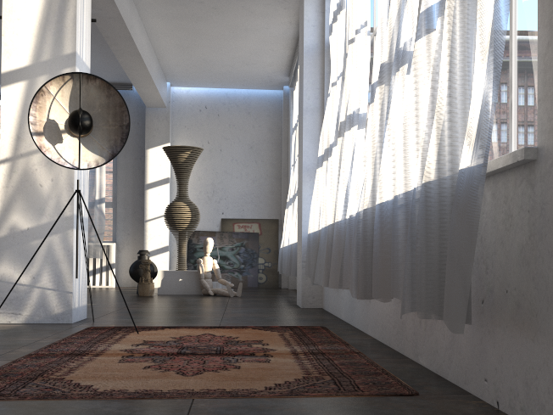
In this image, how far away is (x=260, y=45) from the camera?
12.2 metres

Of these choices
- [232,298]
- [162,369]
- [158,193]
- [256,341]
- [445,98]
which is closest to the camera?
[445,98]

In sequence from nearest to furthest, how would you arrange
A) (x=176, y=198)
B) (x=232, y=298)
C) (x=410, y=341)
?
(x=410, y=341), (x=232, y=298), (x=176, y=198)

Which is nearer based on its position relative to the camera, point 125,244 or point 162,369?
point 162,369

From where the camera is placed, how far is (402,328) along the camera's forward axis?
4.12 metres

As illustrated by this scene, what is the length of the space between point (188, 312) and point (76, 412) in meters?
4.98

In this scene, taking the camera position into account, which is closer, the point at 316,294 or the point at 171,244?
the point at 316,294

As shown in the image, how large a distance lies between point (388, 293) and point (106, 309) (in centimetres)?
499

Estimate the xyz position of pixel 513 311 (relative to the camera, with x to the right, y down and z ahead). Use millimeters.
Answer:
(781, 343, 2422)

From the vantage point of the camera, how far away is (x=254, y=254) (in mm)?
14972

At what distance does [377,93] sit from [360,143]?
5.28 ft

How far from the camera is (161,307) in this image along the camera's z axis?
8.30 m

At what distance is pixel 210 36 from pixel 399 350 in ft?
27.8

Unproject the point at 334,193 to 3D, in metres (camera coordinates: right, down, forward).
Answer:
(0.45, -0.11, 5.75)

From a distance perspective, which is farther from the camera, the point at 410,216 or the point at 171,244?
the point at 171,244

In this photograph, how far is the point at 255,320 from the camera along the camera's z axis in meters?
6.52

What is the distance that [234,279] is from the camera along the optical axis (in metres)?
14.8

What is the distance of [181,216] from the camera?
11.8 meters

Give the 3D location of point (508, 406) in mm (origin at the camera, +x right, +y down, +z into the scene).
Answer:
(776, 663, 2443)

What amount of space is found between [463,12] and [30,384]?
221 centimetres

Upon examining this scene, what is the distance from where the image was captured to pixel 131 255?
1504cm

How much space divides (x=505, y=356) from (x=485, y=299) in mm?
280

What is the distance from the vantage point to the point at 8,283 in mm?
6151
